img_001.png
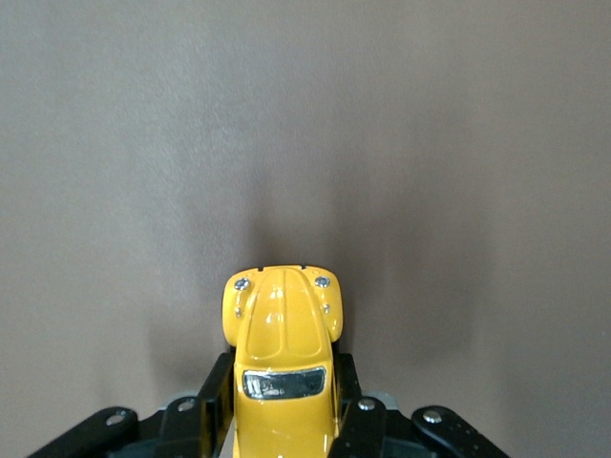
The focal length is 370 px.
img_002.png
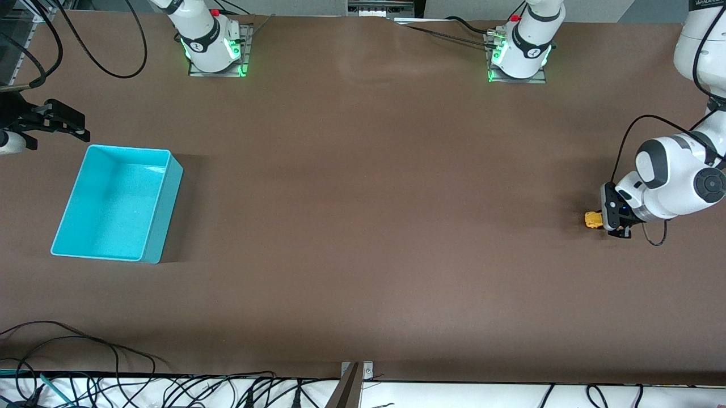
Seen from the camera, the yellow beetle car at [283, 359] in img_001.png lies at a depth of 0.13 metres.
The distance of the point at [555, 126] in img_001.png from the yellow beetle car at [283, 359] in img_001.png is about 0.15 metres.
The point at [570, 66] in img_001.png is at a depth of 0.16 metres.
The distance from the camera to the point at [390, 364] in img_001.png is 0.17 metres.
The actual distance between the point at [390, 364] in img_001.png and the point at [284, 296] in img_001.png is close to 0.06 metres.
